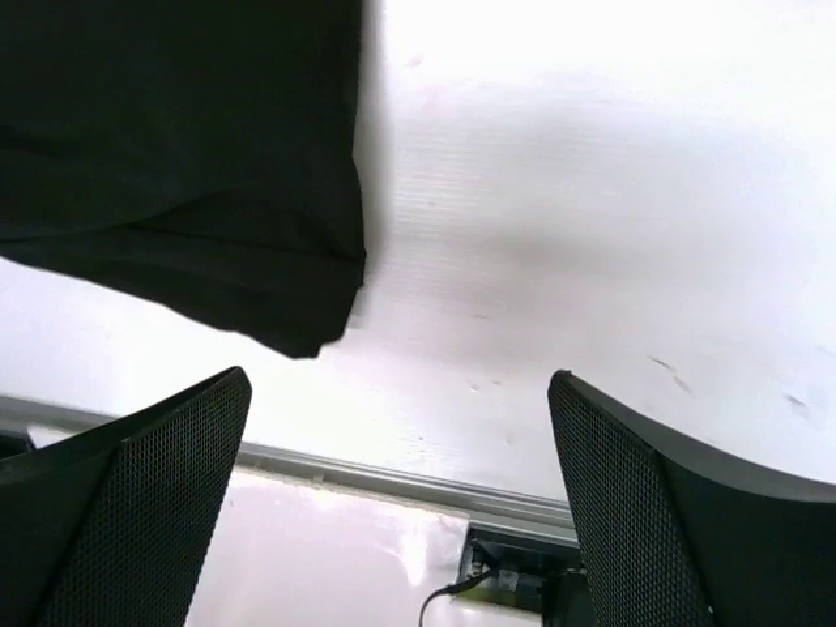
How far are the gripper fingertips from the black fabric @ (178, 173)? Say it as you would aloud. twenty-two centimetres
